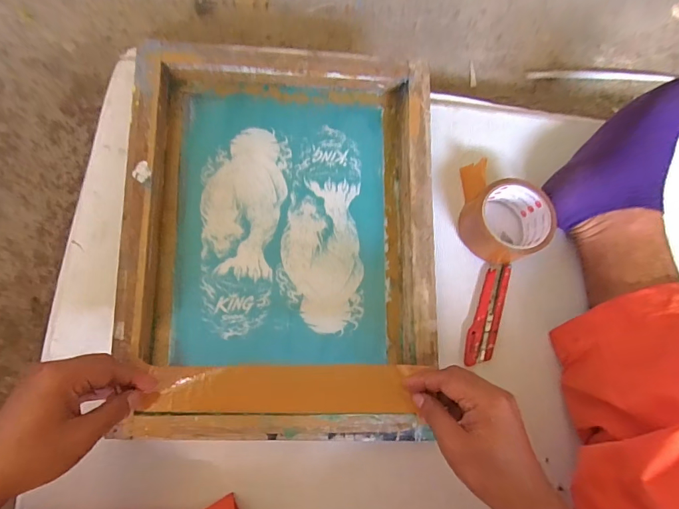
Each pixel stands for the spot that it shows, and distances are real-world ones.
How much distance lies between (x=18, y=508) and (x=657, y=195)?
31.36 inches

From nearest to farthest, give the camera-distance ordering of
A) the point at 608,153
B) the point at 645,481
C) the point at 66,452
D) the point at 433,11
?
the point at 66,452
the point at 645,481
the point at 608,153
the point at 433,11

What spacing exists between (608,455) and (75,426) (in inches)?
18.67

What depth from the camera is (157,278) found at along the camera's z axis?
443 millimetres

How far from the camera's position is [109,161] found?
17.62 inches

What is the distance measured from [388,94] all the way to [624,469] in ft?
1.536

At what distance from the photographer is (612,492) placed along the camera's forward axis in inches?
15.44

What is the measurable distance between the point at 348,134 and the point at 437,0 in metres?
0.313

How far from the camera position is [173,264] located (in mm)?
450

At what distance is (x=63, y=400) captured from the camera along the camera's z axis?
0.281 m

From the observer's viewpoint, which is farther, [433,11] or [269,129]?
[433,11]

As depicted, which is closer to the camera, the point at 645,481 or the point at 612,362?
the point at 645,481

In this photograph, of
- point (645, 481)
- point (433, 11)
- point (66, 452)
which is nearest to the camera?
point (66, 452)

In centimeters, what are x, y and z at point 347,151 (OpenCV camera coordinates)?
(0.8, -13.2, 50.8)

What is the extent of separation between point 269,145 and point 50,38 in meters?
0.367

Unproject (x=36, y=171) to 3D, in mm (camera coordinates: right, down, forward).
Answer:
(-413, -114, 494)

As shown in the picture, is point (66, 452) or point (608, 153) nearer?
point (66, 452)

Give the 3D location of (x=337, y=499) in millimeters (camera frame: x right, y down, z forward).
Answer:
(-5, 299, 482)

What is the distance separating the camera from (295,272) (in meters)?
0.478

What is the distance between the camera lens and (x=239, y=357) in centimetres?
45.4

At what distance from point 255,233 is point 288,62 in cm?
21.0

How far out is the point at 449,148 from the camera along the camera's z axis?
542 mm

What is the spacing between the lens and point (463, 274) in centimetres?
52.0
